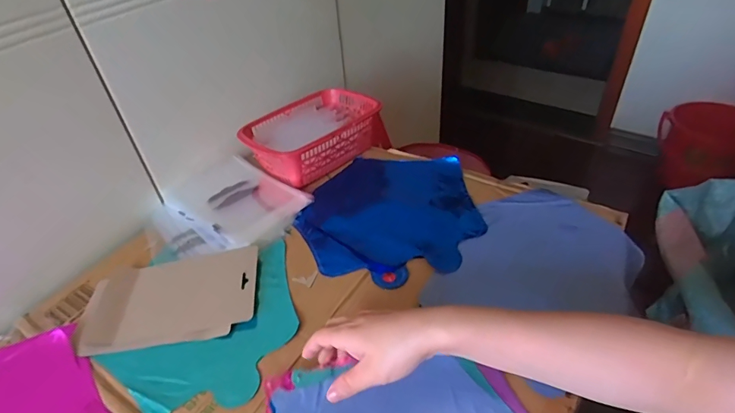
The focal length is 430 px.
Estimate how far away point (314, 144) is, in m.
0.674
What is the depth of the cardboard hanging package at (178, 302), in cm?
50.7
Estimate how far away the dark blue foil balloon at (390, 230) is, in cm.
60.2
